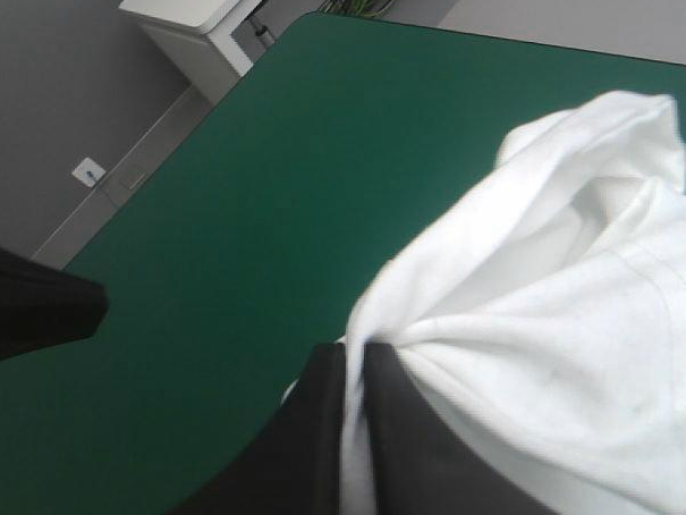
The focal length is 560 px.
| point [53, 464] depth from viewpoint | 49.2cm |
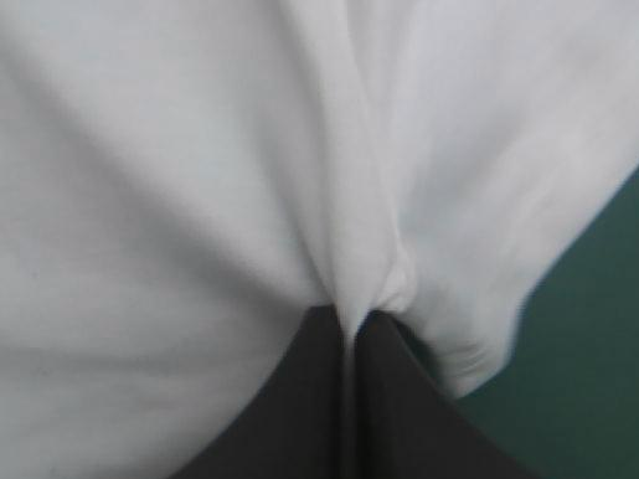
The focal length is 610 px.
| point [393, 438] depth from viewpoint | 7.7cm |
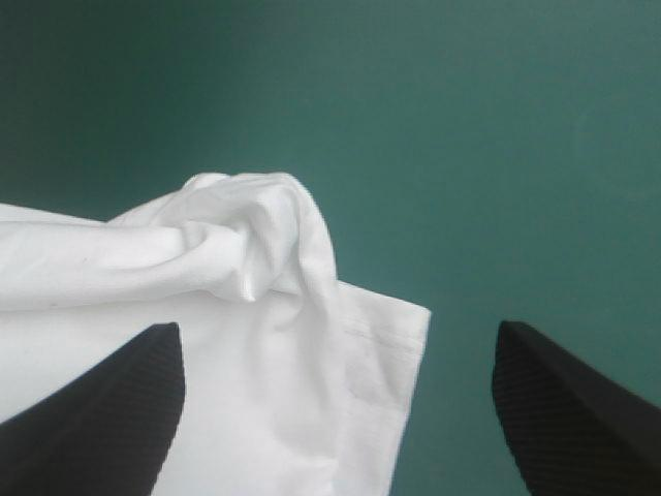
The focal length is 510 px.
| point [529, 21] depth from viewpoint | 31.0cm |
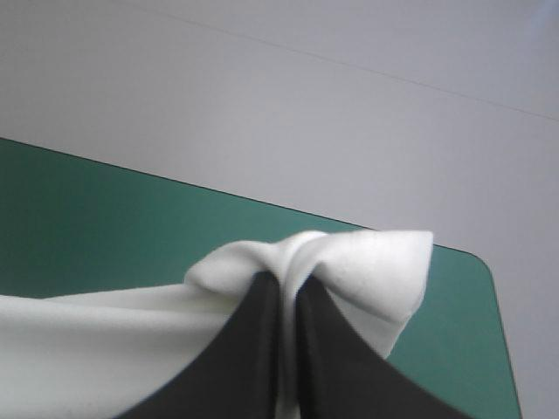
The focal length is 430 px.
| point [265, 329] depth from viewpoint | 8.8cm |
